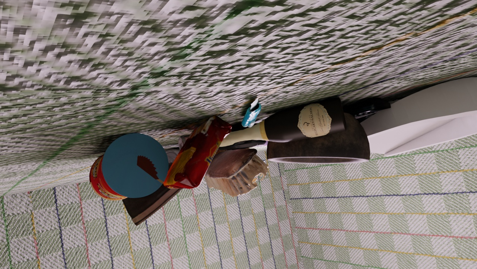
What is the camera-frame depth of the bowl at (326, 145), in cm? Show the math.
Edges: (267, 143), (368, 140)
Actual span across the line of sight ≈ 16.4 cm
Span in the image = sqrt((368 - 267)^2 + (143 - 140)^2) = 101 px
Focal length ≈ 340 px
Depth = focal length * actual span / span in the image = 340 * 16.4 / 101 = 55.2 cm
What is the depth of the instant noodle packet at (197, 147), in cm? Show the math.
Edges: (219, 117), (177, 188)
Actual span across the line of sight ≈ 11.0 cm
Span in the image = sqrt((219 - 177)^2 + (188 - 117)^2) = 82 px
Depth = focal length * actual span / span in the image = 340 * 11.0 / 82 = 45.6 cm
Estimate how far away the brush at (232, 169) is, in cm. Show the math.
Edges: (205, 173), (266, 173)
Actual span across the line of sight ≈ 12.1 cm
Span in the image = 266 - 205 = 61 px
Depth = focal length * actual span / span in the image = 340 * 12.1 / 61 = 67.4 cm
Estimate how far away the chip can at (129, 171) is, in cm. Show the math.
Edges: (90, 168), (168, 168)
Actual span across the line of sight ≈ 11.8 cm
Span in the image = 168 - 90 = 78 px
Depth = focal length * actual span / span in the image = 340 * 11.8 / 78 = 51.4 cm
